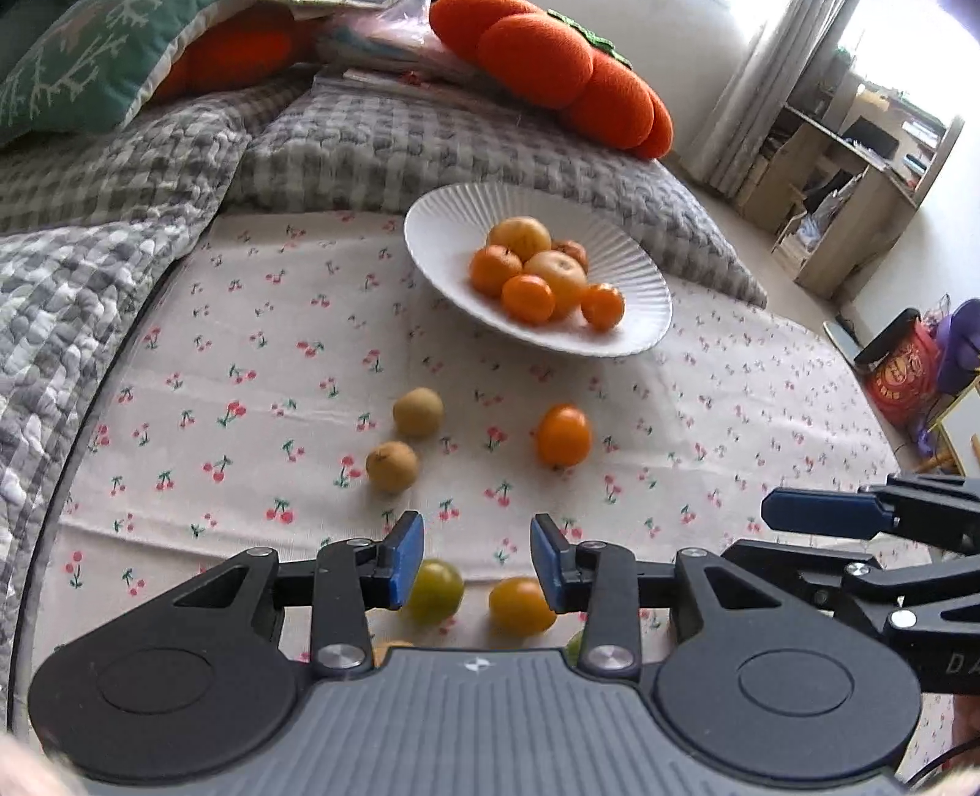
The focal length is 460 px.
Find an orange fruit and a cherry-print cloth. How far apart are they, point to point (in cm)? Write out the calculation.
Orange fruit: pixel (564, 435), depth ≈ 25.1 cm
Cherry-print cloth: pixel (244, 380), depth ≈ 24.6 cm
Gap in the image plane ≈ 18.9 cm
Depth gap = 25.1 − 24.6 = 0.5 cm
Straight-line distance = √(gap in the image plane² + depth gap²) = √(18.9² + 0.5²) = 18.9 cm
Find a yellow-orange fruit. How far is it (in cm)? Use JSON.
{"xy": [521, 605], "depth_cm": 19.0}
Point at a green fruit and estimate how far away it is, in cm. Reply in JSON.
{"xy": [437, 591], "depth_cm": 18.4}
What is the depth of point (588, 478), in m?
0.266
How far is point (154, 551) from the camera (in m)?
0.174
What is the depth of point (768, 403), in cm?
37.1
